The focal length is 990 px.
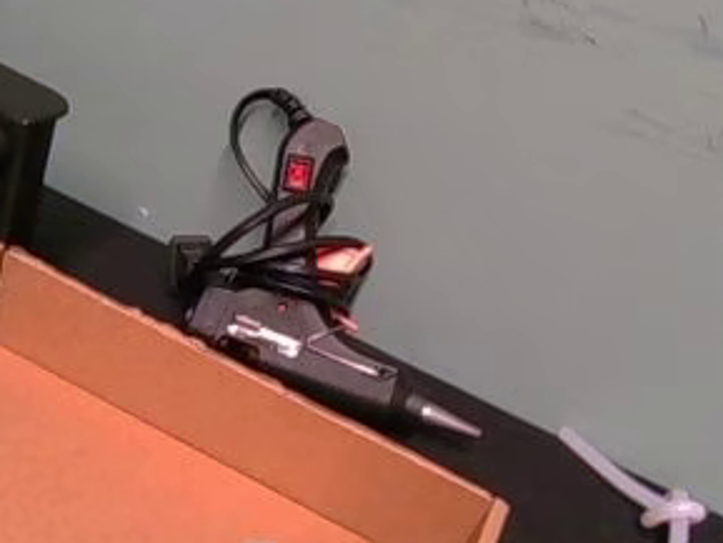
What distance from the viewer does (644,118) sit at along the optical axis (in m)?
0.371

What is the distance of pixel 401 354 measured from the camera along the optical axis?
0.449m

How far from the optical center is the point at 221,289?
396 millimetres

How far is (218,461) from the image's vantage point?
1.165 ft

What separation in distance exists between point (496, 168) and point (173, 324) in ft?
0.492

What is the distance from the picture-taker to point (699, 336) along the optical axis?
394 millimetres

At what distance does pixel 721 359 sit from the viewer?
39.4 cm

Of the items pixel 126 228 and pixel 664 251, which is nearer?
pixel 664 251

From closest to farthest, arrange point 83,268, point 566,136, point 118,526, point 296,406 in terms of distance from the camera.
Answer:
point 118,526 → point 296,406 → point 566,136 → point 83,268

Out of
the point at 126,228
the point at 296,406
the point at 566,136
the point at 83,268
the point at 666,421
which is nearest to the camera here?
the point at 296,406

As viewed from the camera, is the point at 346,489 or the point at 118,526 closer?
the point at 118,526

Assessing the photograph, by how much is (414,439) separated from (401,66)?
0.498ft

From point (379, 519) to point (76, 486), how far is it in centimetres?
10.0

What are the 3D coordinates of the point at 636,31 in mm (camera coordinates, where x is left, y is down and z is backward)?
(-103, -90, -362)

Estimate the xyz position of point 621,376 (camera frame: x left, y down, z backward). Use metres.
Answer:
(-0.111, 0.045, -0.413)

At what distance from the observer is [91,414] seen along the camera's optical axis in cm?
35.6

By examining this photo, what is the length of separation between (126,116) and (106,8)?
48 mm

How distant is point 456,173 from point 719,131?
0.106 meters

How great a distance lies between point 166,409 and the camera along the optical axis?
0.356 metres

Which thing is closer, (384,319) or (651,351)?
(651,351)

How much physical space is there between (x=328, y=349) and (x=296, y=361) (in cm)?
1.4

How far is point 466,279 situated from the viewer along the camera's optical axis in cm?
42.3

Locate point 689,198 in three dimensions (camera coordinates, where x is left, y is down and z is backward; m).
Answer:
(-0.128, -0.028, -0.376)
